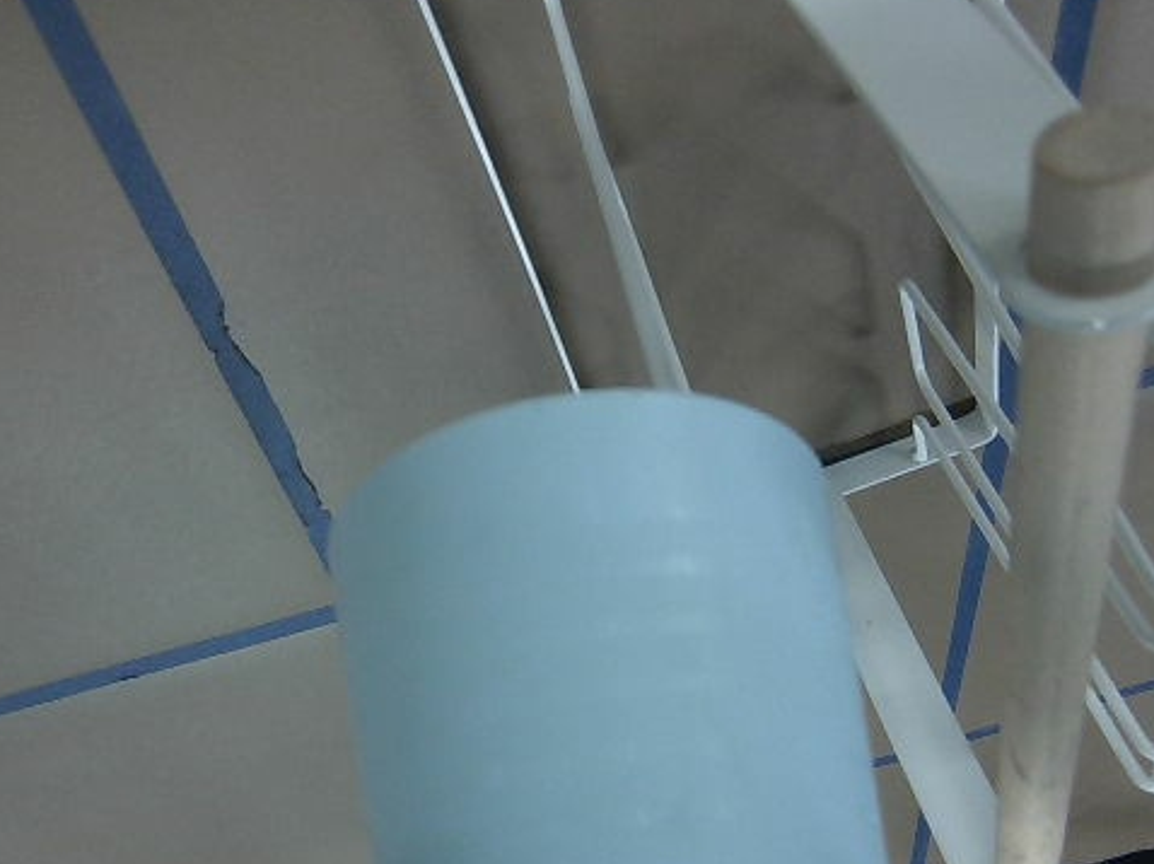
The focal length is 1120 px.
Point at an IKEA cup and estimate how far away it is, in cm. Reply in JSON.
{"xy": [614, 759], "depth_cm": 12.0}
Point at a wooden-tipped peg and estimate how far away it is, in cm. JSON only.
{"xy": [1063, 520], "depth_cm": 14.8}
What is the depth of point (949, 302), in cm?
35.2
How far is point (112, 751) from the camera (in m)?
0.44
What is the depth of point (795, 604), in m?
0.13
